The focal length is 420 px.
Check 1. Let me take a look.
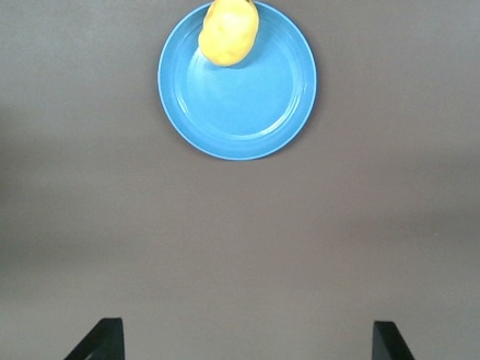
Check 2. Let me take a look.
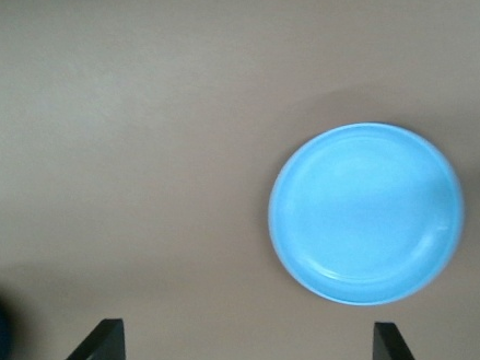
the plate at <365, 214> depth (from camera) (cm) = 45
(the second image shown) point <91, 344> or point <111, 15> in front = point <91, 344>
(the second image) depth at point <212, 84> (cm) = 45
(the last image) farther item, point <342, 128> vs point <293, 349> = point <293, 349>
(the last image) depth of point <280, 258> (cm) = 48
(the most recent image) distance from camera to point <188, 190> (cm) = 48
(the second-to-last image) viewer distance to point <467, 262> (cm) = 58
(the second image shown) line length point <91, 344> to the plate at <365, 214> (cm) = 36
